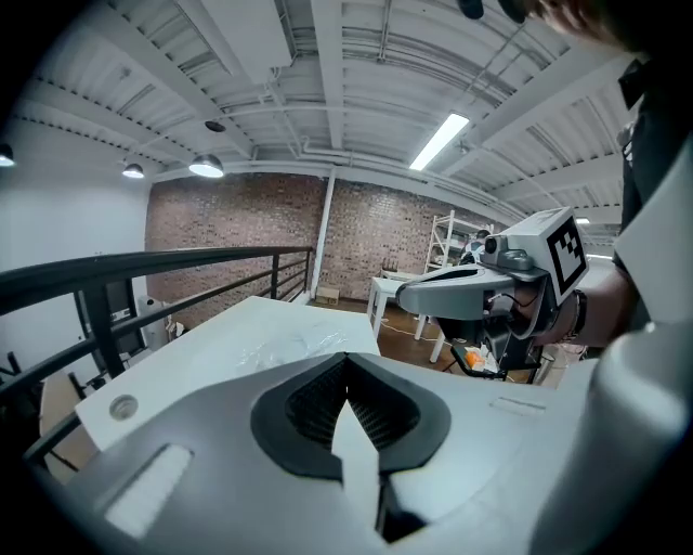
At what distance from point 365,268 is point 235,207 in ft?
9.89

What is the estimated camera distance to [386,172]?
2804 mm

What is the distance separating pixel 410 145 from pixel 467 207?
5.831 feet

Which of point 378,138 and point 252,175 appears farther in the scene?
point 252,175

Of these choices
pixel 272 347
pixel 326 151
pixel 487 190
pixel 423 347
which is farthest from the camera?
pixel 487 190

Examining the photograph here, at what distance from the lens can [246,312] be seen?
0.59 metres

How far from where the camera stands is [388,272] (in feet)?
9.24

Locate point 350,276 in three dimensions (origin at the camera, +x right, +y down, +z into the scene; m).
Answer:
(0.079, 0.049, 3.155)

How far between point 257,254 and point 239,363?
0.95 m

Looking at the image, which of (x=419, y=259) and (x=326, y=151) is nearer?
(x=326, y=151)

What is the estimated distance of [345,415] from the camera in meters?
0.27

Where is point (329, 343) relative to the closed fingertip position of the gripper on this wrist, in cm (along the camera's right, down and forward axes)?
(-6.2, 17.3, 40.5)

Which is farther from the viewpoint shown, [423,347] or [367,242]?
[367,242]

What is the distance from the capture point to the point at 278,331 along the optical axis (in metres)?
0.53

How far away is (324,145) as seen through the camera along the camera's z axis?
2629mm

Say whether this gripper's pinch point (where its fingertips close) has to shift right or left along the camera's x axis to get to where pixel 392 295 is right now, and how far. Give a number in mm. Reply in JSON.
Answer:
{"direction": "right", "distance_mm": 406}

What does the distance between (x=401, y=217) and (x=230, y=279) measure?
3.83 meters

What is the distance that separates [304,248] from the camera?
8.367 ft

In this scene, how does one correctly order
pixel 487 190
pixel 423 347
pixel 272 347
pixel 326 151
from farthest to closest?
pixel 487 190 > pixel 326 151 > pixel 423 347 > pixel 272 347

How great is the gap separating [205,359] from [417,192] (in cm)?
356.9

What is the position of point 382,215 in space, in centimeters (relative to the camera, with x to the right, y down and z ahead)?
(69.1, -112.1, 295.8)

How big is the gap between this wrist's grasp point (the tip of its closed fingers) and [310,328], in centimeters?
51.6

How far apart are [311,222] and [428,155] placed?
7.282 ft

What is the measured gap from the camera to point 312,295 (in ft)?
9.93

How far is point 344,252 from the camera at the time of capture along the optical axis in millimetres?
3079

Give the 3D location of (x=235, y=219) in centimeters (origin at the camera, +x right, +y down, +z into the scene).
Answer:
(-233.9, -116.2, 299.0)

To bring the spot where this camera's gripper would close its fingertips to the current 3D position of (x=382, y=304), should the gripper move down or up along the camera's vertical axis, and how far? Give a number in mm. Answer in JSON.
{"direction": "down", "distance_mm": 220}
